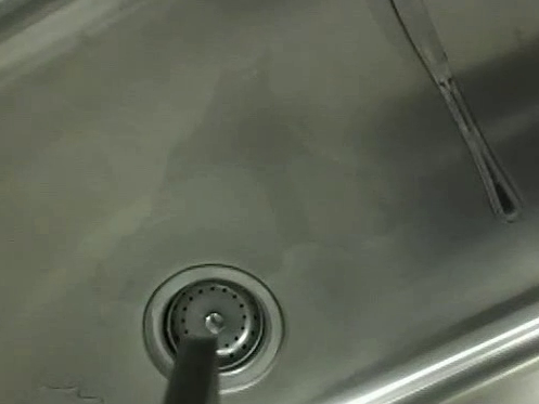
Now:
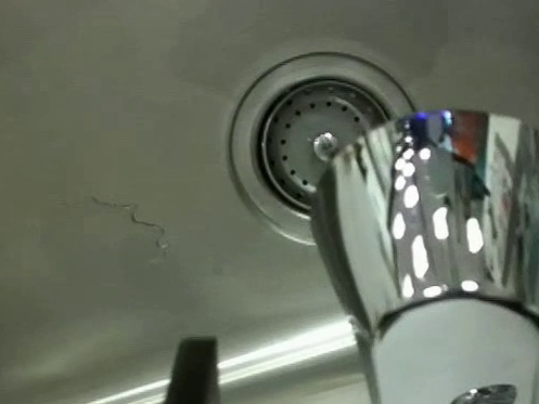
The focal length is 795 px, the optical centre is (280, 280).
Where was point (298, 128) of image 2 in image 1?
[193, 309]
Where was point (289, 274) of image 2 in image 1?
out of view
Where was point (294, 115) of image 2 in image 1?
[188, 300]
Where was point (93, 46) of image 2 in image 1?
[34, 282]
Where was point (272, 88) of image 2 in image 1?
[169, 292]
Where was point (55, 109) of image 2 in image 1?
[11, 328]
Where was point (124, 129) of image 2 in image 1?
[64, 335]
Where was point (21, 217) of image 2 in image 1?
out of view
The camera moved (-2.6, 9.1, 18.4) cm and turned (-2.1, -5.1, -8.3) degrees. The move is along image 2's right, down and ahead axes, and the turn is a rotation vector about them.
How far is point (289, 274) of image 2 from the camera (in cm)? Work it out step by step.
In image 1: out of view, so can't triangulate
Depth by eye ~ 51.1 cm
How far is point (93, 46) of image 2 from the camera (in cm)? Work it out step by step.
In image 1: (34, 282)
Lens distortion: small
With the camera's turn undone = (34, 282) rotated by (2.1, 5.1, 8.3) degrees = (113, 223)
Disparity in y = 223 - 46 = 177 px
Pixels from centre = 223 - 280 = -57 px
Depth = (focal length * move down - pixels from centre * move ahead) / disparity = (795 * 9.1 - (-57) * 18.4) / 177 = (7234.5 - (-1048.8)) / 177 = 8283.3 / 177 = 46.8 cm
